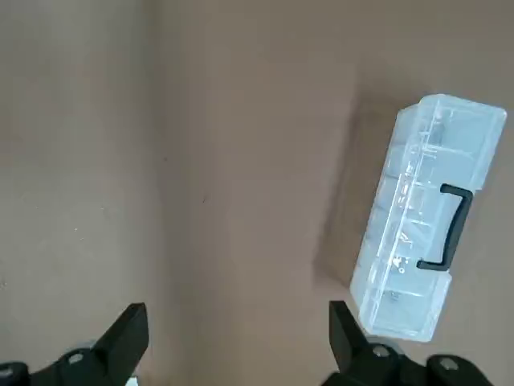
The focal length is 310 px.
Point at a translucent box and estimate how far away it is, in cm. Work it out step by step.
Position in the image: (425, 218)
Opposite edges: (373, 203), (462, 230)
Apparent size = √((462 − 373)² + (230 − 203)²) = 93 px
Actual size ≈ 14.2 cm
Depth = focal length × actual size ÷ apparent size = 310 × 14.2 ÷ 93 = 47.3 cm
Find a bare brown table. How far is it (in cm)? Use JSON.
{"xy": [201, 161], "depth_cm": 56.1}
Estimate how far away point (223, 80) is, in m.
0.537
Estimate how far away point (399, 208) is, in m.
0.462
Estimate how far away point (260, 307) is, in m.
0.600
